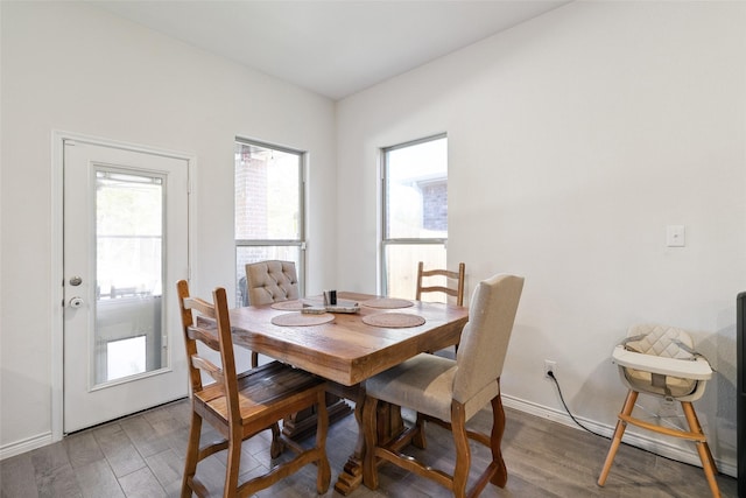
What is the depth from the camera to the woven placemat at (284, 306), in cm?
224.6
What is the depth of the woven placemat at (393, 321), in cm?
182.8
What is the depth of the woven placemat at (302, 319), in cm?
185.3
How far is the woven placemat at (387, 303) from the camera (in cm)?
231.6
